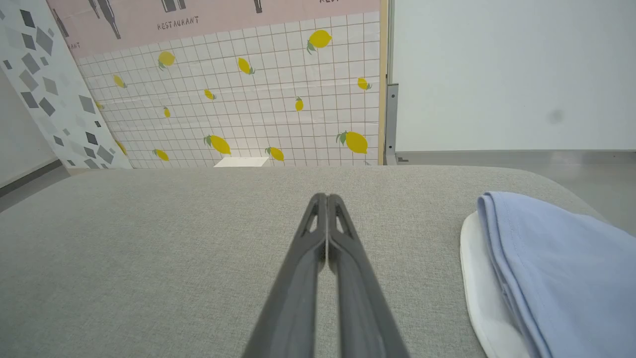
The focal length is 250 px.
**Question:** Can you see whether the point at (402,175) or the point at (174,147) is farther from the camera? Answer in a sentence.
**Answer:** The point at (174,147) is further.

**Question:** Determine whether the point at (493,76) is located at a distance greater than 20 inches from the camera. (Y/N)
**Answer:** Y

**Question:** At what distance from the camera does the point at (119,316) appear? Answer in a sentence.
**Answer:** That's 9.1 inches.

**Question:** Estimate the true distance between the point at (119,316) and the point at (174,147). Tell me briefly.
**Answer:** approx 41.3 inches

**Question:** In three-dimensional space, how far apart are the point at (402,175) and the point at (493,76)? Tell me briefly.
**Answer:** Best guess: 29.6 inches.

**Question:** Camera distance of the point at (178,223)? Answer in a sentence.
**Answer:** It's about 13.4 inches away.

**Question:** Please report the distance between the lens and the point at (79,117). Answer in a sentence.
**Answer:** It's about 45.2 inches away.

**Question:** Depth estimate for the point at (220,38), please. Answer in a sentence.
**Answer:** I'd estimate 32.5 inches.

